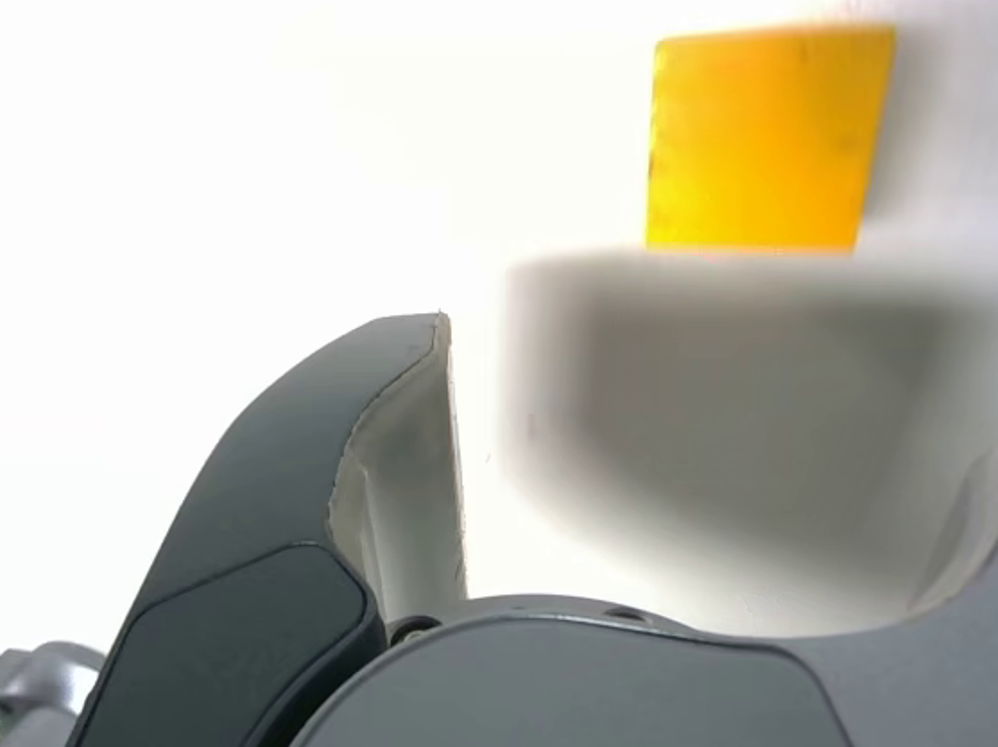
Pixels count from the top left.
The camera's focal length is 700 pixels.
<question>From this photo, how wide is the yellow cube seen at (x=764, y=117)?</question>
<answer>41 mm</answer>
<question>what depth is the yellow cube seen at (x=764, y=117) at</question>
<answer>133 mm</answer>
